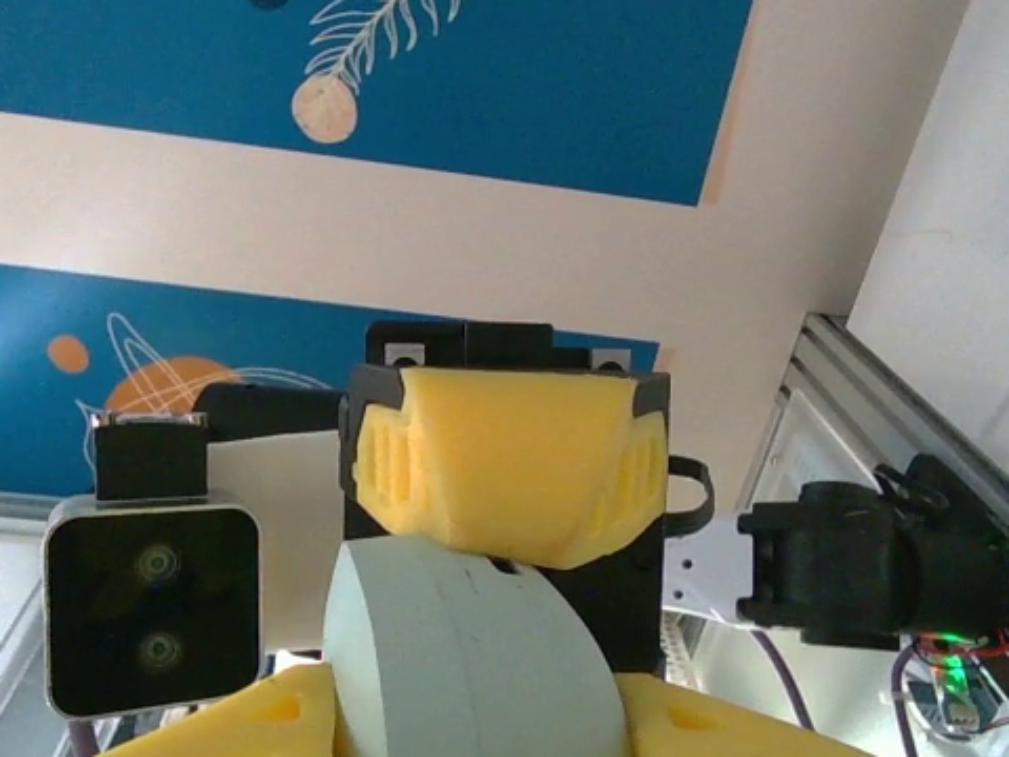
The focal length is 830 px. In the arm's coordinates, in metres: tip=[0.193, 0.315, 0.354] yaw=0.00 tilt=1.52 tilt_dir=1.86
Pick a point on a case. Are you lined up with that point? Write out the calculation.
Case: pixel (474, 732)
Going straight down, the gripper lands: right of the image
Gap right in the image: about 0.017 m (measured in the arm's xy plane; from this camera angle, the point appears left of the landing spot)
Gap up in the image: about -0.011 m
Image right, in the arm's axes = (cos(yaw), sin(yaw)) = (cos(0.00), sin(0.00)) = (1.000, 0.000)
Image up, in the arm's axes = (-sin(yaw), cos(yaw)) = (0.000, 1.000)
Move = gap right * image right + gap up * image up = 0.017 * (1.000, 0.000) + (-0.011) * (0.000, 1.000) = (0.017, -0.011) m
Target = tip + move = (0.193, 0.315) + (0.017, -0.011) = (0.210, 0.304) m
Distance to move = sqrt(0.017^2 + (-0.011)^2) = 0.02025 m
Lined up (within 0.02 m)? 0.02025 >= 0.02, so no
